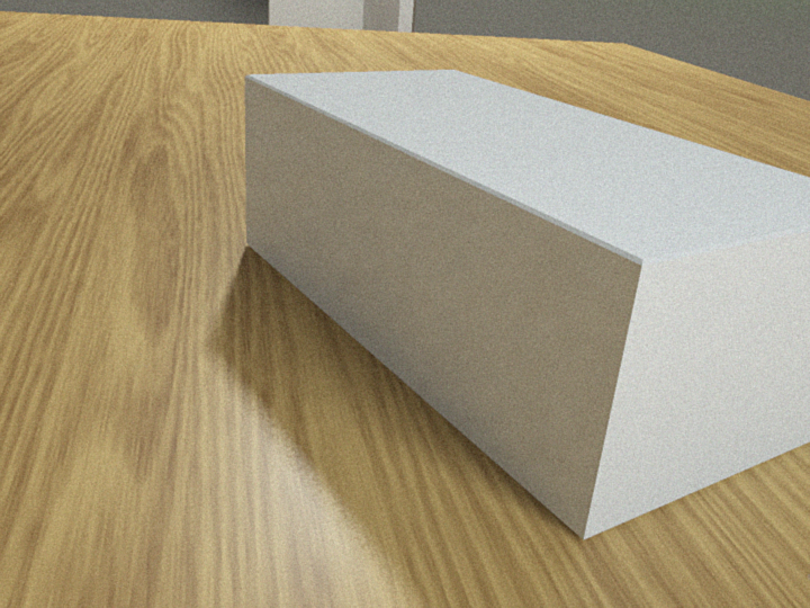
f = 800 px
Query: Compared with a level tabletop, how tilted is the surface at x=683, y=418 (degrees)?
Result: about 90°
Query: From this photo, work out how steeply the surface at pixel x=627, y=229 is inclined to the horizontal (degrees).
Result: about 0°
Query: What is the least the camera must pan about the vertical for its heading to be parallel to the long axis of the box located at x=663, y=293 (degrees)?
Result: about 34°
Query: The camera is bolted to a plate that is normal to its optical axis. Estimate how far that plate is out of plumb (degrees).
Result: about 25°
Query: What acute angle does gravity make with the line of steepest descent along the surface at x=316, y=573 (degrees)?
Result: about 90°
